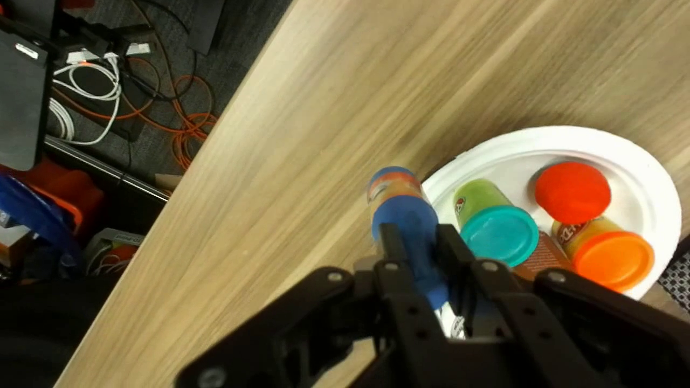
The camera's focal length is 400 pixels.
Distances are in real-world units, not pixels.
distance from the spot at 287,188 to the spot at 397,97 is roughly 4.3 inches
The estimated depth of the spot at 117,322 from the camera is 15.0 inches.
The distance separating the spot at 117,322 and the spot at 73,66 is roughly 49.8 inches.
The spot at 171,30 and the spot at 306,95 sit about 47.7 inches from each other.
